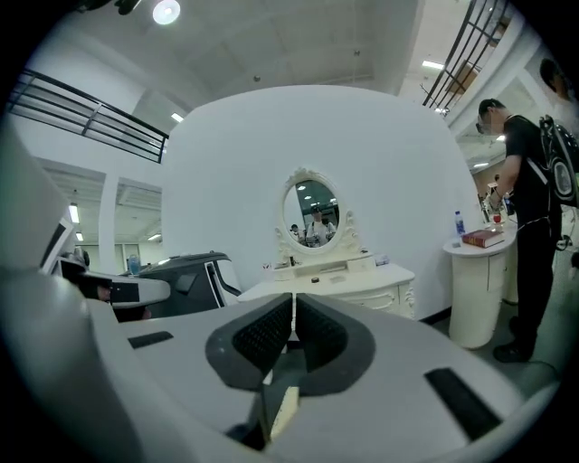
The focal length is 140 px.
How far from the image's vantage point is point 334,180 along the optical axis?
102.1 centimetres

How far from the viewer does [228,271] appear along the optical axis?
983 mm

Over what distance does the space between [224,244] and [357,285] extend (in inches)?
44.43

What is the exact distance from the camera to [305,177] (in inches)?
43.01

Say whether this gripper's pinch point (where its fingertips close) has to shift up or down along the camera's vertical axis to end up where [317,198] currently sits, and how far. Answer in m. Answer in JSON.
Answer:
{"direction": "up", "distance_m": 0.304}

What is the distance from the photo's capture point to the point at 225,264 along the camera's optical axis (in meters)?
0.979

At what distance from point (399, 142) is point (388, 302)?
127.4 cm

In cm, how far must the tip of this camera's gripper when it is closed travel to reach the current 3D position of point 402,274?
76.8

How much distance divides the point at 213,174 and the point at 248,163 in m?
0.405

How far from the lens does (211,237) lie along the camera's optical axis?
1235 mm

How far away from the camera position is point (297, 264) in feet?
3.336

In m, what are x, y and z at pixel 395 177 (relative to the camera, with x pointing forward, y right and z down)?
(0.905, 0.835, -0.414)

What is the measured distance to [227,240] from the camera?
3.923 ft

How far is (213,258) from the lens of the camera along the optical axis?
2.891 feet

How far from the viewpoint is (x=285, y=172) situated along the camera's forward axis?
110.8 centimetres

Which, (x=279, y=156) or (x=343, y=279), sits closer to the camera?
(x=343, y=279)

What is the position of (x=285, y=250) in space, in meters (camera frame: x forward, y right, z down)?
(1.096, -0.051, 0.170)

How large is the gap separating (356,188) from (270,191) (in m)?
0.697

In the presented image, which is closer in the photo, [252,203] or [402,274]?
[402,274]

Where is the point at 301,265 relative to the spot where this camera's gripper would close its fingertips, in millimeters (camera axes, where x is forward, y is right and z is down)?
(890, 81, 218)

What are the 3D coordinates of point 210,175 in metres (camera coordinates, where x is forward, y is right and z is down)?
(1.254, -0.850, -0.558)

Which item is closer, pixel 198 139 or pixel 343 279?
pixel 343 279

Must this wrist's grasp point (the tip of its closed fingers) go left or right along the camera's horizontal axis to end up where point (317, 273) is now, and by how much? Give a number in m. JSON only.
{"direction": "right", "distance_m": 0.192}

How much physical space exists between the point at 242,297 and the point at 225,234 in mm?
663

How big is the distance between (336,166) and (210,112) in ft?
5.735
